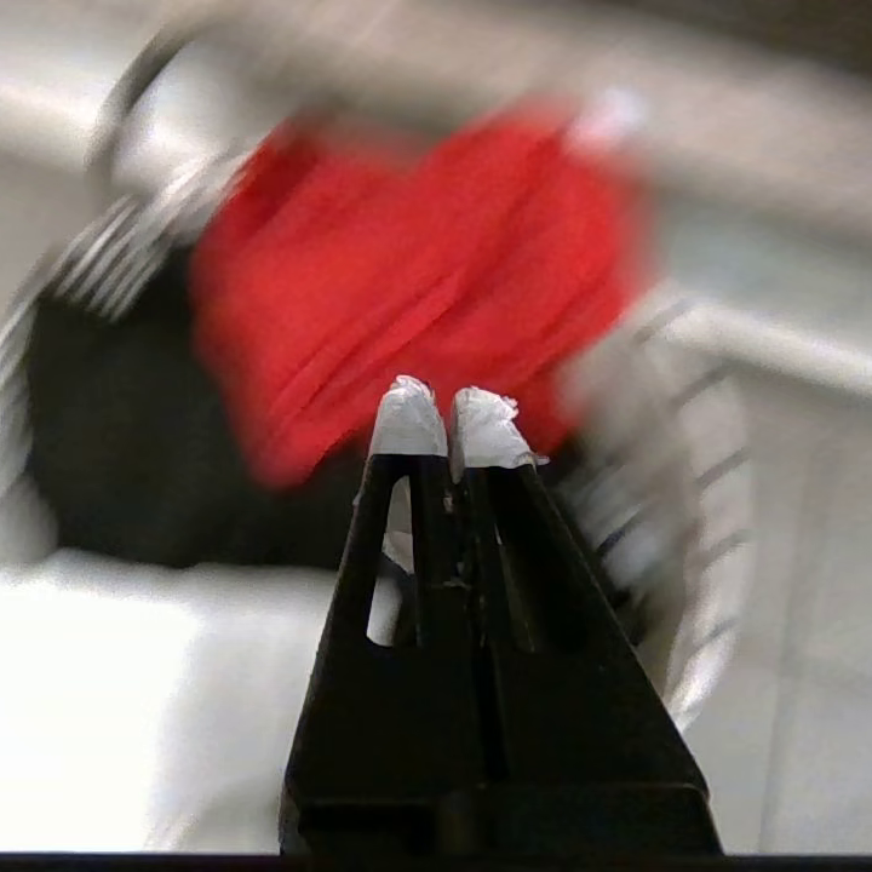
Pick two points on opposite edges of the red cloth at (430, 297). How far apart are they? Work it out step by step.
True size ≈ 22.8 cm
Opposite edges: (195, 311), (641, 286)
Apparent size = √((641 − 195)² + (311 − 286)²) = 447 px
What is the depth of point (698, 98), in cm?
52.8
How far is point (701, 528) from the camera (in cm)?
35.6
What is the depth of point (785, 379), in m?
0.69
